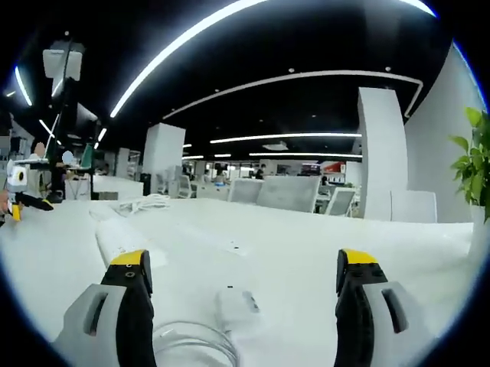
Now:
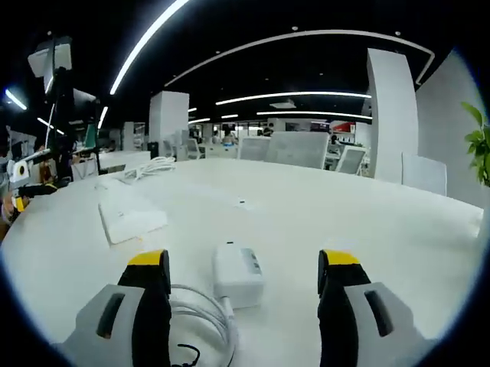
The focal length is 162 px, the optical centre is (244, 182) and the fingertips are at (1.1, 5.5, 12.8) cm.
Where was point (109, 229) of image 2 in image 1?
[107, 261]
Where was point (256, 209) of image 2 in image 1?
[249, 256]
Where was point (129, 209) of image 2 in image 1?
[126, 243]
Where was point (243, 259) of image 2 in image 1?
[244, 301]
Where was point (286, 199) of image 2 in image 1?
[278, 246]
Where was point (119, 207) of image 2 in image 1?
[115, 239]
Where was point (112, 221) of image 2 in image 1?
[108, 253]
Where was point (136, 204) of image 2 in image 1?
[133, 239]
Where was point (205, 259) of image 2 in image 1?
[206, 299]
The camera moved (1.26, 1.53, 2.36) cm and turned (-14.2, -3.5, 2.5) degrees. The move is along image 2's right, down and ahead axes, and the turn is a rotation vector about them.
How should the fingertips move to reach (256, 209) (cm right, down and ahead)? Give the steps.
Match in image 1: (249, 256)
Lens distortion: small
With the camera's turn undone = (249, 256) rotated by (14.2, 3.5, -2.5) degrees = (260, 211)
Parallax in x = 260 - 256 = 4 px, too small to triangulate
Depth ≈ 29.4 cm
Right of the camera ≈ 2.2 cm
Down from the camera ≈ 5.1 cm
From the fingertips = (right, down, depth) - fingertips = (2.2, 5.1, 29.4) - (1.1, 5.5, 12.8) = (1.1, -0.4, 16.6) cm
If I closed now, would that point be between the fingertips? no
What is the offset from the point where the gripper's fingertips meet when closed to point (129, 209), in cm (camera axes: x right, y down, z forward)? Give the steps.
Match in image 1: (126, 243)
Lens distortion: too large to triangulate
Depth ≈ 19.3 cm
Right of the camera ≈ -17.0 cm
Down from the camera ≈ 4.0 cm
From the fingertips = (right, down, depth) - fingertips = (-17.0, 4.0, 19.3) - (1.1, 5.5, 12.8) = (-18.1, -1.5, 6.5) cm
If I closed now, would that point be between the fingertips? no
